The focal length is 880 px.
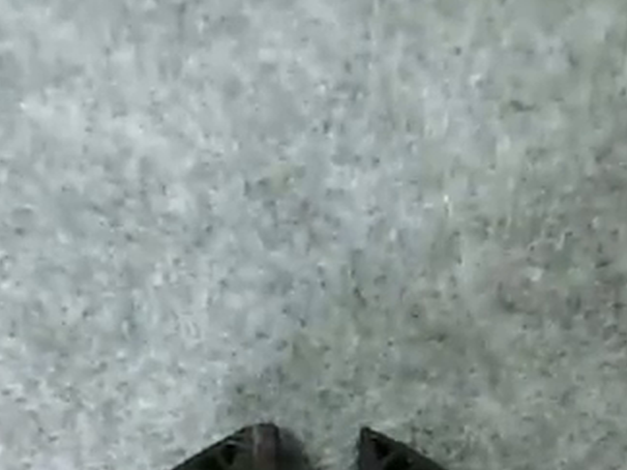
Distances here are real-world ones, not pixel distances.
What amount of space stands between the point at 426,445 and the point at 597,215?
0.039 metres

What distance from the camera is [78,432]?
0.123 metres

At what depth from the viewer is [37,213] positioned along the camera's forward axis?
121 millimetres

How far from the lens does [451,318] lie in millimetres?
120

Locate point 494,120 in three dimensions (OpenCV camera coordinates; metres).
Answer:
(0.024, -0.015, 0.118)

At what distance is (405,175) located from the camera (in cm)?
11.9

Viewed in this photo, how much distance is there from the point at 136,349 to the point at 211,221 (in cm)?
2.1

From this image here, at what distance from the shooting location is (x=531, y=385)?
0.395ft

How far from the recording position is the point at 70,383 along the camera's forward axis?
0.122m

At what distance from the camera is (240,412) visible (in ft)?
0.400

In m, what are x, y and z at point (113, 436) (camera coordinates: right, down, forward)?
(-0.028, 0.028, 0.123)

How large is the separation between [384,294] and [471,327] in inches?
0.50

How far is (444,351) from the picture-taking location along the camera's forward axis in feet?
0.395

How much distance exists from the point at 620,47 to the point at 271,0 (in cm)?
4.5

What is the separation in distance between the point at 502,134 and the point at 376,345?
1.29 inches

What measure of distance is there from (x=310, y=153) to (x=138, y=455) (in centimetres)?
4.9

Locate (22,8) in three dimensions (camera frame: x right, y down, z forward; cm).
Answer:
(-3.8, -3.0, 11.9)

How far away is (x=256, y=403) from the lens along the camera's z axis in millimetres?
122
